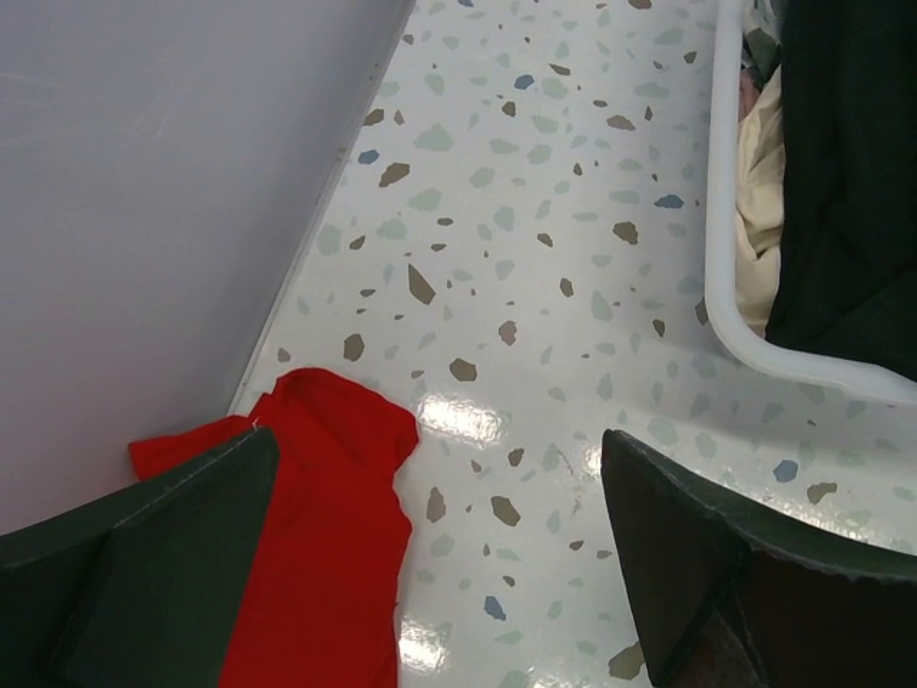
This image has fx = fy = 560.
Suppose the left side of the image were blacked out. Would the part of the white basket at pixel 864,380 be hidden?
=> No
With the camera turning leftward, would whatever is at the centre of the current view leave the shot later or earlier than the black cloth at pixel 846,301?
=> Later
